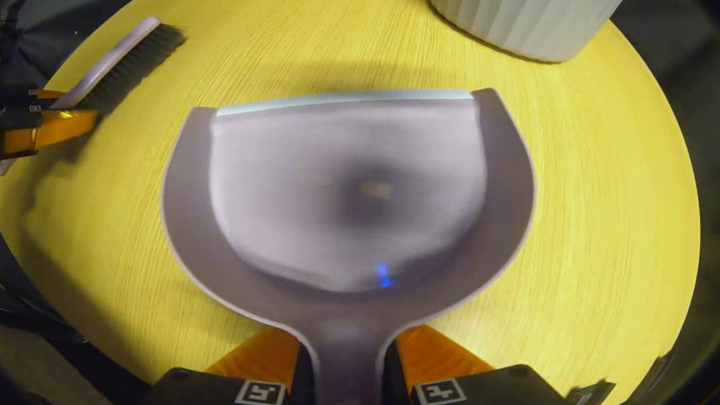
Input: If I'm looking through this camera, how far away is the dustpan at (345,194)?
Output: 16.6 centimetres.
Input: is point (141,206) nearer to camera compared to point (193,89)
Reply YES or NO.
Output: YES.
Input: please estimate depth for point (129,323)
Output: 13.6 centimetres.
Input: How far is it from point (193,89) over to the dustpan at (345,194)?
Output: 17.4 centimetres.
Input: What's the length of the vector from point (309,276) to point (390,183)?
Output: 7.8 centimetres.
Input: Estimate, in the real 3D scene, the distance from point (141,206) to point (240,211).
Output: 8.7 centimetres.
Input: How far from the camera would you say point (309,276) is?
Output: 15.5 centimetres.
Input: Could you estimate how far point (240,211) is from the camera?
Output: 16.5 centimetres.
